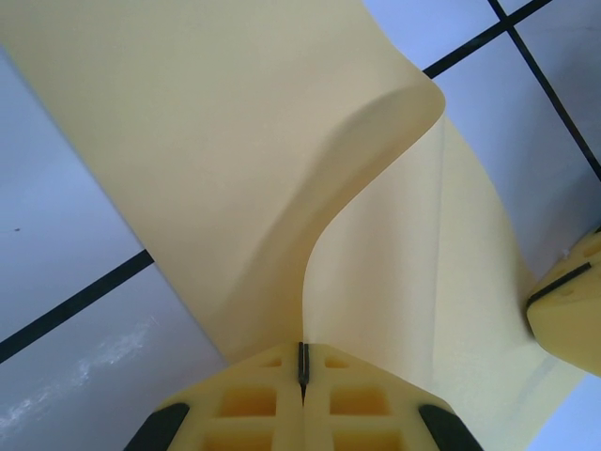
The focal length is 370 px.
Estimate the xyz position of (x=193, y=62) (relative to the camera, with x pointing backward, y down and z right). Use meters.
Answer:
(-0.101, -0.045, -0.029)

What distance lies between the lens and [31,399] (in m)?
0.084

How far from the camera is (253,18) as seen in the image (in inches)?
4.19

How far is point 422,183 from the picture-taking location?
11.2cm

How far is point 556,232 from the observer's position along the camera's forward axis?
127mm

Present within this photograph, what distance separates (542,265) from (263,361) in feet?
0.332

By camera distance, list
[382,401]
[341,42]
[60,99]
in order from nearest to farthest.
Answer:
[382,401], [60,99], [341,42]

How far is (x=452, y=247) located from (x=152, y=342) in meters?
0.090

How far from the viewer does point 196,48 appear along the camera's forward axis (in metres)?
0.101

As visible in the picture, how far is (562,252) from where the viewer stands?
12.7cm

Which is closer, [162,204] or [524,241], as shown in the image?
[162,204]

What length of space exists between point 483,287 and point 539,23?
100mm

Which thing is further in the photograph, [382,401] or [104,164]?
[104,164]

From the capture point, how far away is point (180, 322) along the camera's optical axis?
94 millimetres

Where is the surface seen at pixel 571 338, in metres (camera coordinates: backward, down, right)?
(-0.105, 0.032, 0.078)

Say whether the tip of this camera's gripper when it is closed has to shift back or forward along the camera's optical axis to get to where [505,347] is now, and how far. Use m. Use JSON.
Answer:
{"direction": "forward", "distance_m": 0.023}

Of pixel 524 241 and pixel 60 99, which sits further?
pixel 524 241

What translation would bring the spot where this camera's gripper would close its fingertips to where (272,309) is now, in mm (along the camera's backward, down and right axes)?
(-6, -12, -8)

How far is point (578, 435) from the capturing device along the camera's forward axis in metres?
0.121

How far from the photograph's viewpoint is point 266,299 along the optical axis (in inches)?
3.91

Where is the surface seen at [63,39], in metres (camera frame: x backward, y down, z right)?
(-0.093, -0.048, -0.060)

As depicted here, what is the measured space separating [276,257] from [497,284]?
7.2 cm

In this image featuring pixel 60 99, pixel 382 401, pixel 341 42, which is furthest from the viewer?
pixel 341 42

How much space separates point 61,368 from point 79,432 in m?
0.015

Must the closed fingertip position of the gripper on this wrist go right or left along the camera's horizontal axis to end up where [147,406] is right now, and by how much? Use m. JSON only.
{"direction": "left", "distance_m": 0.038}

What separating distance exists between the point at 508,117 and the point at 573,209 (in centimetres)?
4.0

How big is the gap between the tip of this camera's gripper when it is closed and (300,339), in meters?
0.008
